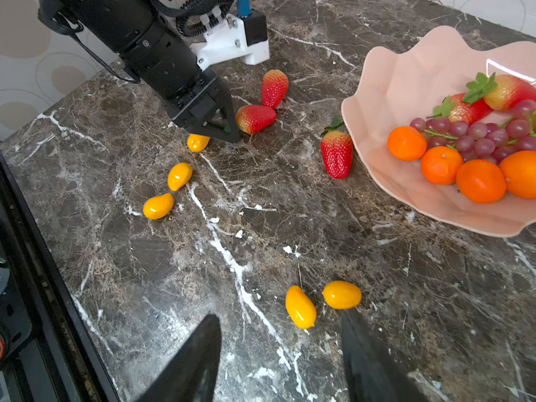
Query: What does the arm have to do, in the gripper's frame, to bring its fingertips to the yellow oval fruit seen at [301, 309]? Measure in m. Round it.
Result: 0.02 m right; 0.12 m down; 0.10 m forward
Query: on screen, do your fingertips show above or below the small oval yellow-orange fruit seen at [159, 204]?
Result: below
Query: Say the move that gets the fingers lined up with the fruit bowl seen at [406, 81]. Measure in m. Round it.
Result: 0.17 m right; 0.07 m up
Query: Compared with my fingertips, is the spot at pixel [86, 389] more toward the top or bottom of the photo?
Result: bottom
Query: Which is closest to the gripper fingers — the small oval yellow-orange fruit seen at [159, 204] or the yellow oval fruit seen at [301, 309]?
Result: the yellow oval fruit
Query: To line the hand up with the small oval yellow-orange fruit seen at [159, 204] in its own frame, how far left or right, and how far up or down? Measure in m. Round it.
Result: 0.15 m left; 0.07 m down
